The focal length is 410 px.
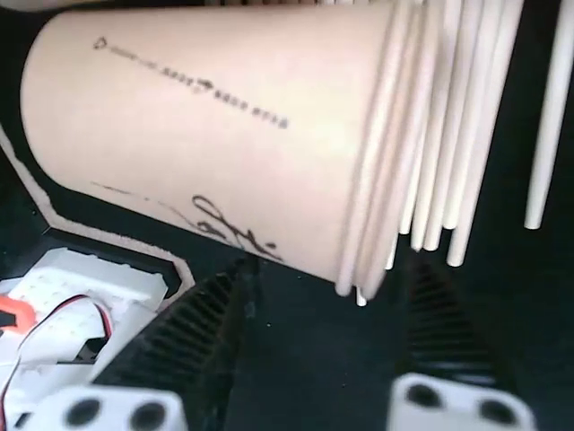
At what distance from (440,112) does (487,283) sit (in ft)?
0.273

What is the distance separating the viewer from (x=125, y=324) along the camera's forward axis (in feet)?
0.604

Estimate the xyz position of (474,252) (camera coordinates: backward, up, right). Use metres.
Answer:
(-0.171, -0.018, 0.081)

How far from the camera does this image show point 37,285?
0.185 metres

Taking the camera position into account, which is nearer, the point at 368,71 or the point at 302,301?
the point at 368,71

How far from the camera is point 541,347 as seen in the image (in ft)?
0.635

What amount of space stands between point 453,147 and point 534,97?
30 millimetres

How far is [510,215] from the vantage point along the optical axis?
0.161 m

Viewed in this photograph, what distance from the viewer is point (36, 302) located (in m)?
0.187

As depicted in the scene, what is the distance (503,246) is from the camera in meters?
0.168

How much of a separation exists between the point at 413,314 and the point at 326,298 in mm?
94

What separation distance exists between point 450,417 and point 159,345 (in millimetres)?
61

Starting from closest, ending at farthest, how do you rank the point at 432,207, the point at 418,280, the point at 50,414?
1. the point at 50,414
2. the point at 418,280
3. the point at 432,207

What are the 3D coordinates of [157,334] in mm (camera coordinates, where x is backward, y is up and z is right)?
(-95, -29, -29)

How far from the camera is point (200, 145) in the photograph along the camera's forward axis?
3.92 inches

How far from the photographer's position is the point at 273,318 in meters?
0.200

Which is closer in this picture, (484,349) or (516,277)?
(484,349)

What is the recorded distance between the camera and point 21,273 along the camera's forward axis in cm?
19.7

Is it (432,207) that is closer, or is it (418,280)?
(418,280)

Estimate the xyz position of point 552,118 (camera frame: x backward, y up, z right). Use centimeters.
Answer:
(-14.0, 3.2, 9.2)

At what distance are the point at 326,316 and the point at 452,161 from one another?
9.3 centimetres

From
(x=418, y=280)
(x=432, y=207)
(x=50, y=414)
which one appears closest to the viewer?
(x=50, y=414)

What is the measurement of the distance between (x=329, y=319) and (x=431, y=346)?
0.112m
